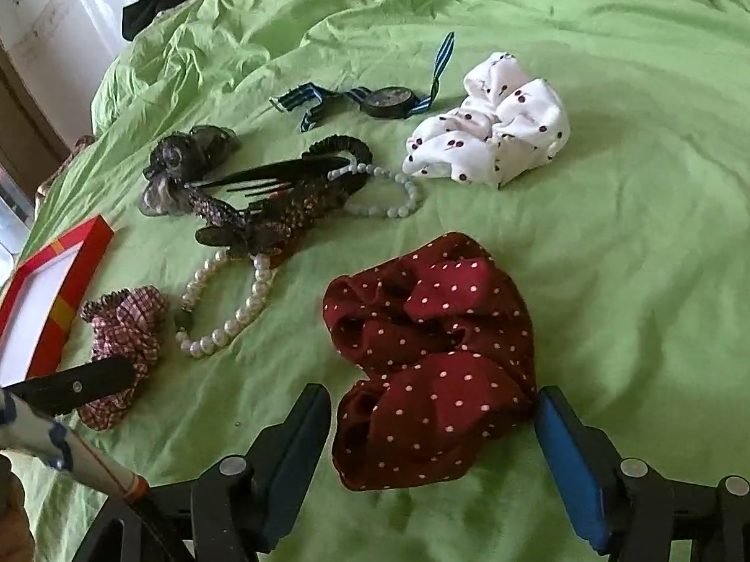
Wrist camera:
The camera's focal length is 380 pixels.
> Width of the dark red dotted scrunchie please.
5.9 centimetres
